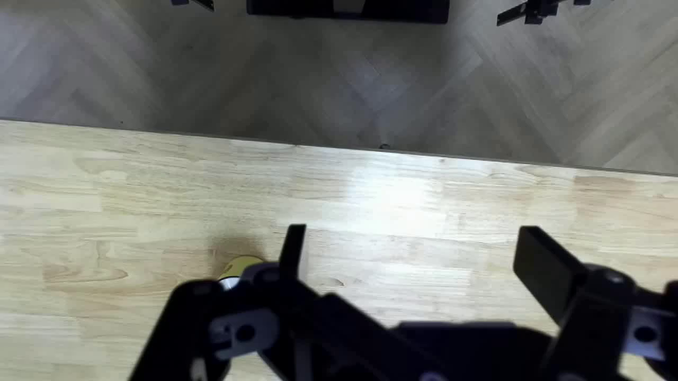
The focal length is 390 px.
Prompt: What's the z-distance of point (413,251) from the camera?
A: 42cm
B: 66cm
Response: B

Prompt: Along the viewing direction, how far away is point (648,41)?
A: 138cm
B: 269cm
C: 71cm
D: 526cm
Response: A

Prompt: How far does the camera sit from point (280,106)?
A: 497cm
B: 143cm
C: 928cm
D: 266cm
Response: B

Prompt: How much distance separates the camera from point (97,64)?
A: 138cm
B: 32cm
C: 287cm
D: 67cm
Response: A

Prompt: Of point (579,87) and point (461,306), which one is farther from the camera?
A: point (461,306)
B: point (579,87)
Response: B

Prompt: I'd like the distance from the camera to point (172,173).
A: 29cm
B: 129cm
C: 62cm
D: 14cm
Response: C

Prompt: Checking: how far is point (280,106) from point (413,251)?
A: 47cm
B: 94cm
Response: B

